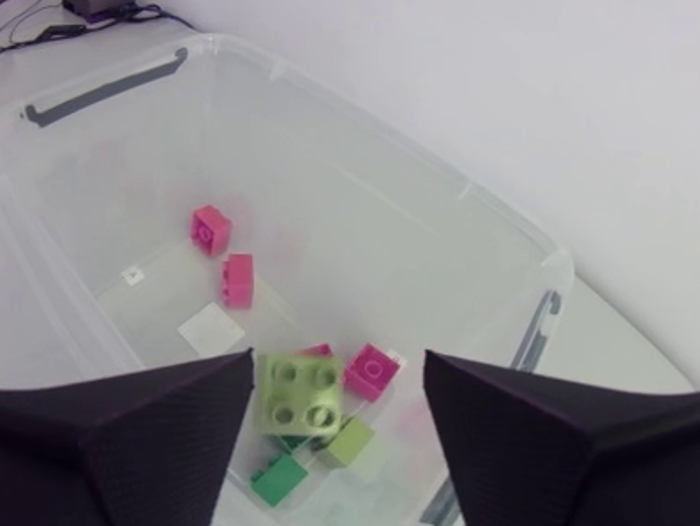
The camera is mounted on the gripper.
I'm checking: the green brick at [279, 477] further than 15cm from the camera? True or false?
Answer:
True
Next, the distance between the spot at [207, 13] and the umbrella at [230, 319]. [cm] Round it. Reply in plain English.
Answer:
I can't tell, because I don't see any umbrella.
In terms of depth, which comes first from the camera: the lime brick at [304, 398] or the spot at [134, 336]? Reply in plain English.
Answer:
the lime brick at [304, 398]
